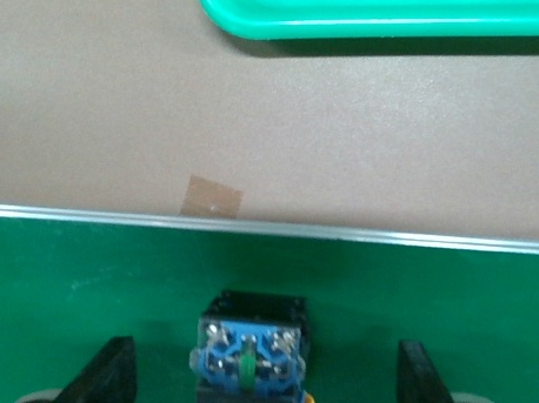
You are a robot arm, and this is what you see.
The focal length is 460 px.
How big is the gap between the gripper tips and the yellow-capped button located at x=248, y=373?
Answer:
Around 26 mm
